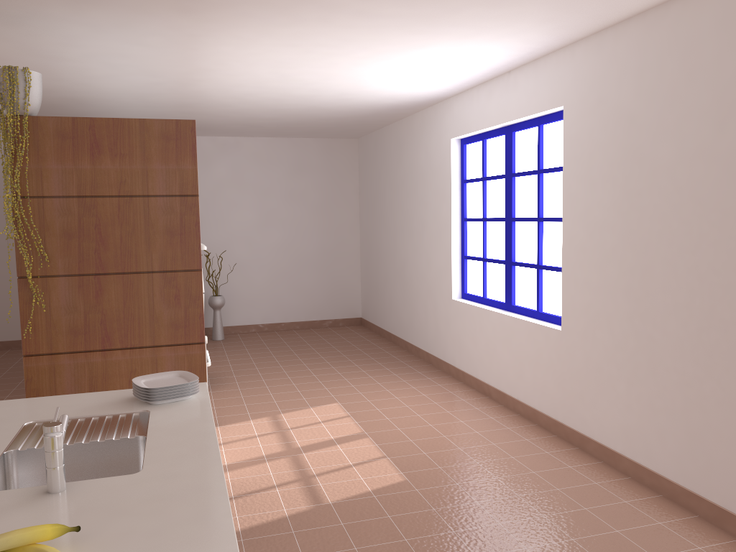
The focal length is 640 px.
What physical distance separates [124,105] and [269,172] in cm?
266

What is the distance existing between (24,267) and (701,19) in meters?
3.47

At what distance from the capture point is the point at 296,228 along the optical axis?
8339mm

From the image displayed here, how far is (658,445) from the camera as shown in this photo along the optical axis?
3338mm

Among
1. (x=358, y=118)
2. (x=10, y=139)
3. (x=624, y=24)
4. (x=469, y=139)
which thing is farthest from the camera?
(x=358, y=118)

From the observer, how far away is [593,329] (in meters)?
3.82

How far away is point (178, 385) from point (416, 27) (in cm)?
231

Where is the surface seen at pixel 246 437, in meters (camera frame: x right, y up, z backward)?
(-0.82, -1.09, -4.31)

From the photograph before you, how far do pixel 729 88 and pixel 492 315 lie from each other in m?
2.58

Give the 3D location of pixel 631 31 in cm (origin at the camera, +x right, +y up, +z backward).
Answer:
(140, 130, -339)

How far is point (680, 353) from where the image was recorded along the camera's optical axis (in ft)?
10.4

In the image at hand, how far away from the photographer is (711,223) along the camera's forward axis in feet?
9.65

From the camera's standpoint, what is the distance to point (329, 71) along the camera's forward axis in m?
4.51

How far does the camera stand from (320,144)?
833cm

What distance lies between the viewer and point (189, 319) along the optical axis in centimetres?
346

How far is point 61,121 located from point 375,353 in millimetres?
4294

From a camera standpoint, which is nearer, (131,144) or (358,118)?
(131,144)

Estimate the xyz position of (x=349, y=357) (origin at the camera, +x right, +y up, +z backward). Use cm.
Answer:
(-19, -86, -668)

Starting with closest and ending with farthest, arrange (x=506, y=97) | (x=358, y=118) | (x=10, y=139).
(x=10, y=139), (x=506, y=97), (x=358, y=118)

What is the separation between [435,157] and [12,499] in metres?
4.96

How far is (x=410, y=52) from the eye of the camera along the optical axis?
403 cm

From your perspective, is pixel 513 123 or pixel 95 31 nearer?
pixel 95 31

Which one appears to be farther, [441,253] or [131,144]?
[441,253]
